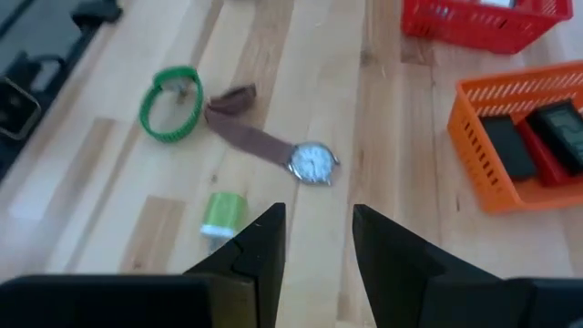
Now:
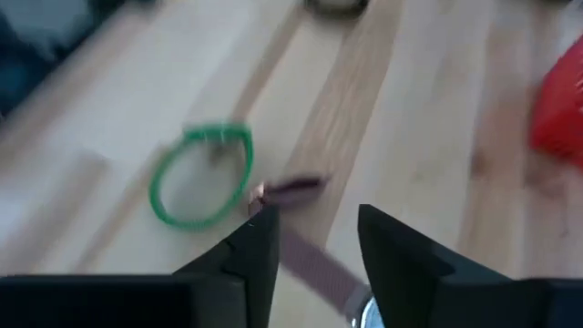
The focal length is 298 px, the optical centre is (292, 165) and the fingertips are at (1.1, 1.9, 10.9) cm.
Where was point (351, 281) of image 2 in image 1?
[281, 144]
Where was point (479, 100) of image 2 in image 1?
[365, 14]
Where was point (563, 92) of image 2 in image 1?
out of view
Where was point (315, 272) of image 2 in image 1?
[255, 144]
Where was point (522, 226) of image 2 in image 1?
[401, 89]
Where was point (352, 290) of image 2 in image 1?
[283, 149]
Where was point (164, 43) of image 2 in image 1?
[131, 37]
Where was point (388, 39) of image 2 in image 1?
out of view
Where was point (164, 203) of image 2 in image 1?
[153, 127]
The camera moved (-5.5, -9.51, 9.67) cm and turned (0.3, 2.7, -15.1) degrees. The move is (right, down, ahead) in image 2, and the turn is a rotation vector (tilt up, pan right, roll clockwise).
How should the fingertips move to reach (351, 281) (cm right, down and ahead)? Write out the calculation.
Match in image 1: (281, 144)
Lens distortion: small
Corrected for the turn = (281, 144) rotated by (-0.3, -2.7, 15.1) degrees = (273, 142)
Shift in y = 142 − 281 = -139 px
Pixels from centre = 142 − 165 = -23 px
Depth = (focal length × move down − pixels from centre × move ahead) ÷ shift = (298 × (-9.51) − (-23) × 9.67) ÷ (-139) = (-2833.98 − (-222.41)) ÷ (-139) = -2611.57 ÷ (-139) = 18.8 cm
Right of the camera = (x − centre x) × depth ÷ focal length = (351 − 292) × 18.8 ÷ 298 = 3.7 cm
Down from the camera = (y − centre y) × depth ÷ focal length = (281 − 165) × 18.8 ÷ 298 = 7.3 cm
Offset = (right, down, depth) − fingertips = (3.7, 7.3, 18.8) − (1.1, 1.9, 10.9) = (2.6, 5.4, 7.9) cm
Is that point where the fingertips would close? no
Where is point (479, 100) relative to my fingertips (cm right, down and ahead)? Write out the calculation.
Match in image 1: (365, 14)
Lens distortion: small
Corrected for the turn = (365, 14) rotated by (-0.3, -2.7, 15.1) degrees = (386, 40)
Shift in x = 386 − 479 = -93 px
Pixels from centre = 386 − 292 = 94 px
Depth = (focal length × move right − pixels from centre × move ahead) ÷ shift = (298 × (-5.5) − 94 × 9.67) ÷ (-93) = (-1639 − 908.98) ÷ (-93) = -2547.98 ÷ (-93) = 27.4 cm
Right of the camera ≈ 17.4 cm
Down from the camera ≈ -6.1 cm
Offset = (right, down, depth) − fingertips = (17.4, -6.1, 27.4) − (1.1, 1.9, 10.9) = (16.3, -8.0, 16.5) cm
Is that point where the fingertips would close? no
